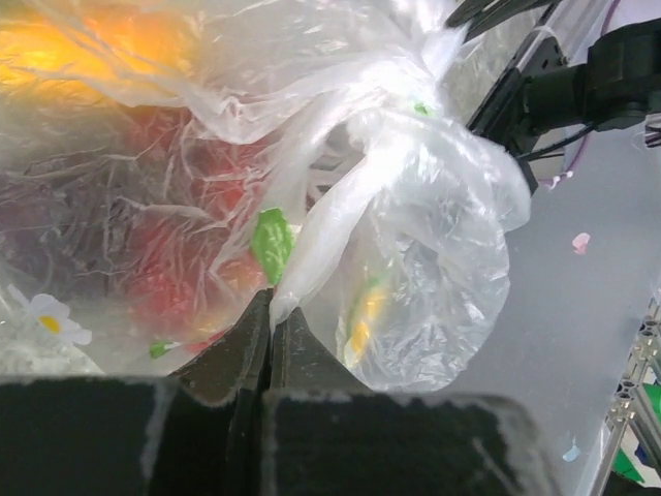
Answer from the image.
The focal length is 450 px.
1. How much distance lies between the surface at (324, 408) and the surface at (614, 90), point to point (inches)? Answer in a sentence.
distance from the surface at (324, 408) to the surface at (614, 90) is roughly 20.0 in
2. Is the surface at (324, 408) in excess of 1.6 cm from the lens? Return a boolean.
True
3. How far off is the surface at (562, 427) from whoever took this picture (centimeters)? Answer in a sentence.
Measured from the camera, the surface at (562, 427) is 61.6 cm away.
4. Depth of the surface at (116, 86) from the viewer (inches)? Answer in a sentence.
The range from the camera to the surface at (116, 86) is 9.5 in.
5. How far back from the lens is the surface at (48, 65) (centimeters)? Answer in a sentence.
The estimated depth of the surface at (48, 65) from the camera is 23.6 cm.
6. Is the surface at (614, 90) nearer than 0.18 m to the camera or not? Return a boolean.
False
